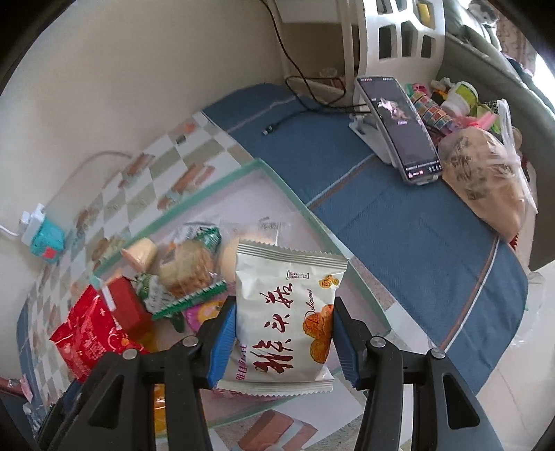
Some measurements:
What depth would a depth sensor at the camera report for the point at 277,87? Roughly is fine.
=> 40 cm
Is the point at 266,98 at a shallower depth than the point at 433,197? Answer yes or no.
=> No
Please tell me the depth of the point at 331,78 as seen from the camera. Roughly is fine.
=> 39 cm
